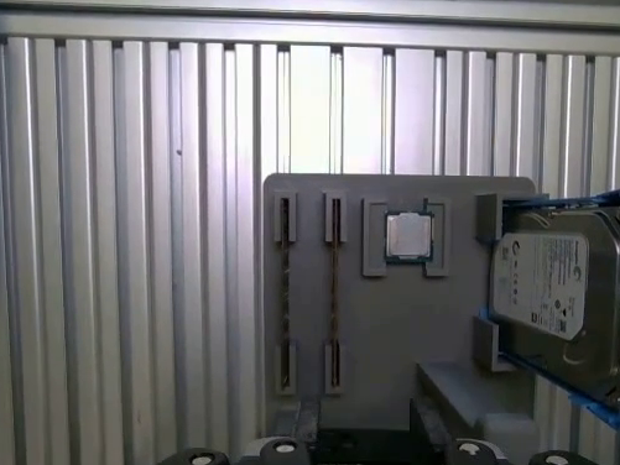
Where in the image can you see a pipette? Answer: This image doesn't seem to have a pipette in it.
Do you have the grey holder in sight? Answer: yep
